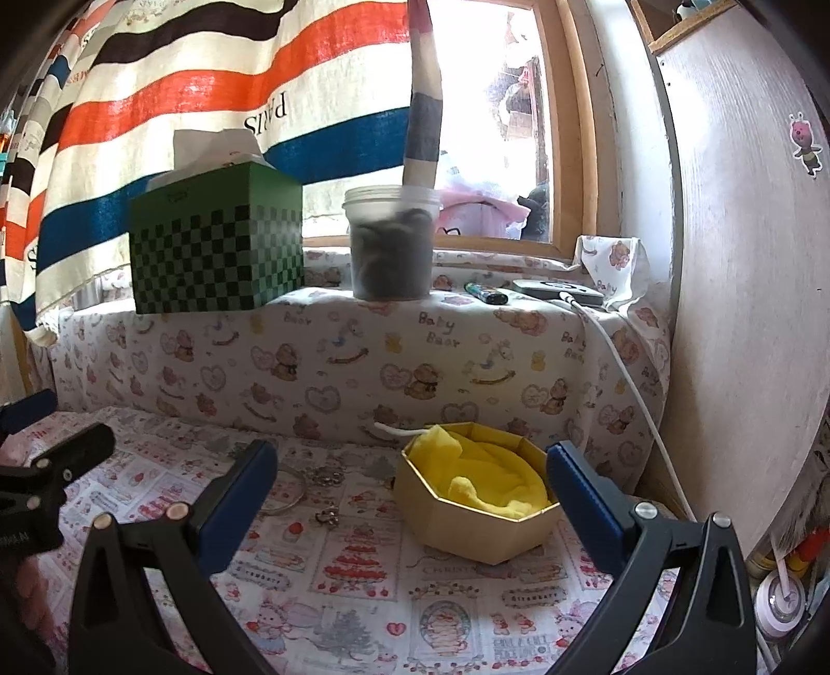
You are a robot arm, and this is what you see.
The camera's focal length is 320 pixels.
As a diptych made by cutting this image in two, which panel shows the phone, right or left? Right.
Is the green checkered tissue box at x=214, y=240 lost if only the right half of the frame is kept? Yes.
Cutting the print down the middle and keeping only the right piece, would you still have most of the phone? Yes.
